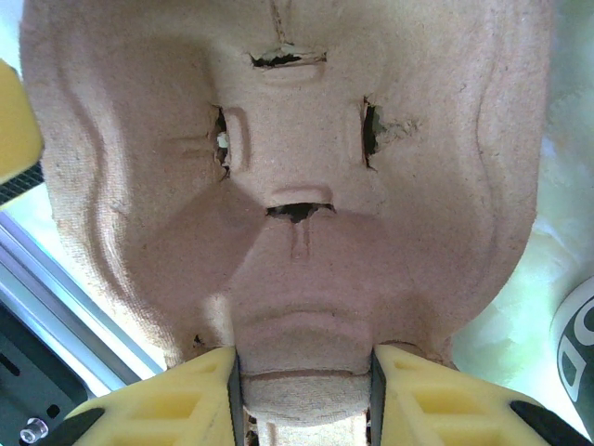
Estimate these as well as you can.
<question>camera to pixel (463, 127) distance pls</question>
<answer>76 millimetres</answer>
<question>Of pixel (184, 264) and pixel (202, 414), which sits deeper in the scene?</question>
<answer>pixel (184, 264)</answer>
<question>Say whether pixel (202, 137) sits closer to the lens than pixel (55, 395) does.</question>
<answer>yes</answer>
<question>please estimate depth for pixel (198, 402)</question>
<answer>66 millimetres</answer>
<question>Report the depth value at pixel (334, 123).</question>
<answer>111 millimetres</answer>
